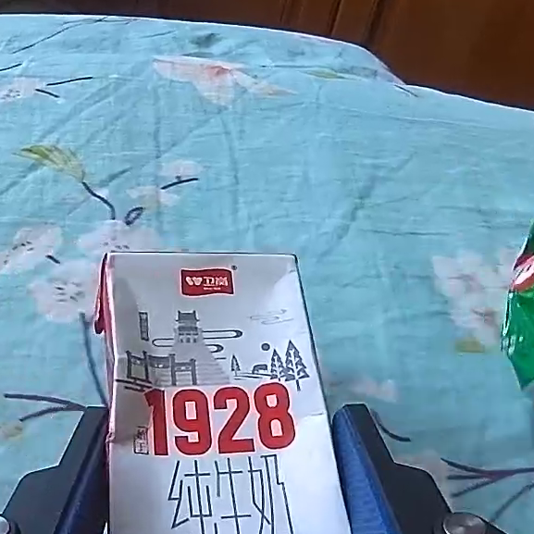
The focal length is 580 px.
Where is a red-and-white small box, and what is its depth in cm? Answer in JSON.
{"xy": [226, 495], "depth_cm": 10.3}
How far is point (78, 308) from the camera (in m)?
0.172
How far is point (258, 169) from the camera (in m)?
0.231
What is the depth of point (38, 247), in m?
0.185
